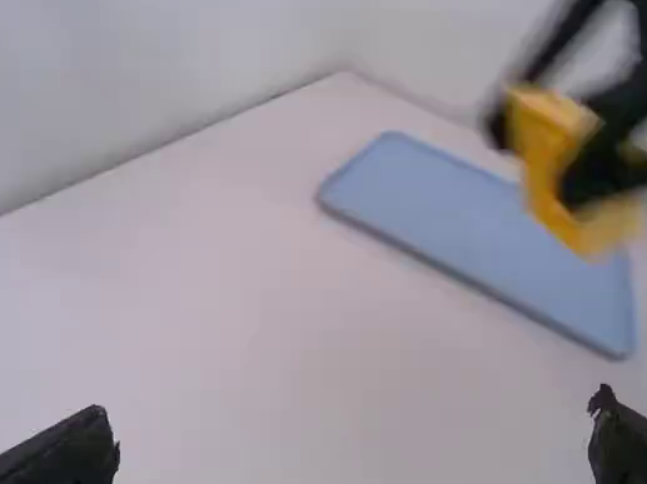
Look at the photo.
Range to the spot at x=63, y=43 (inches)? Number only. 16.4
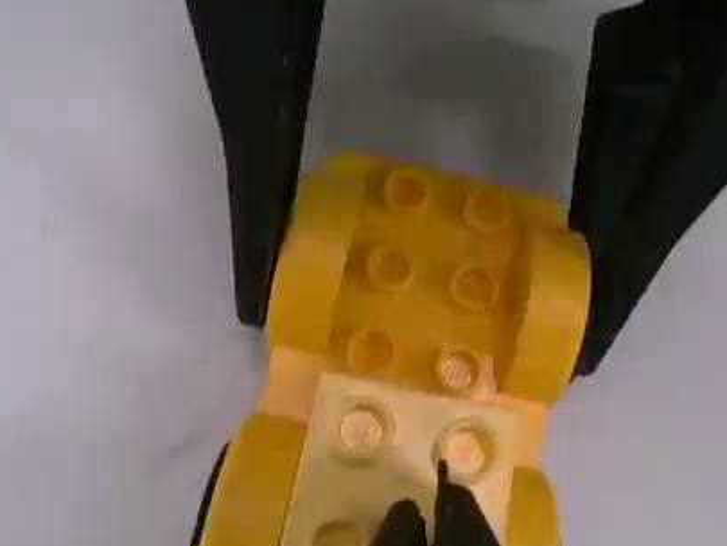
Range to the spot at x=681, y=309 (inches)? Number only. 6.1
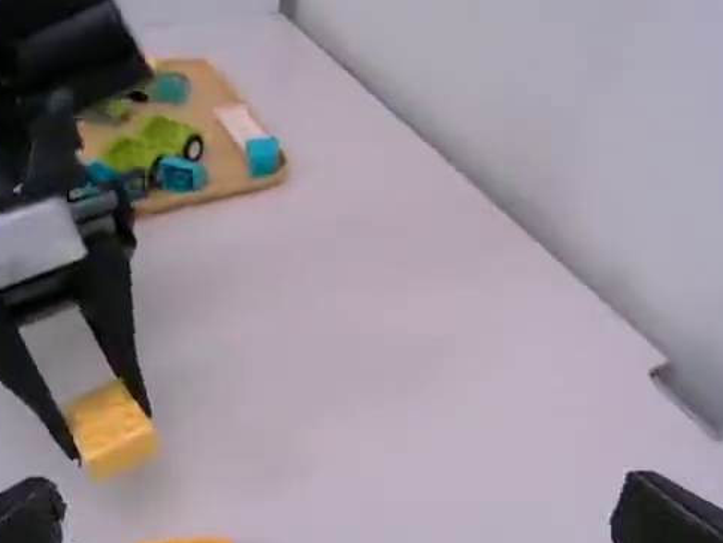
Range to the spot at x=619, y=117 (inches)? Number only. 18.6
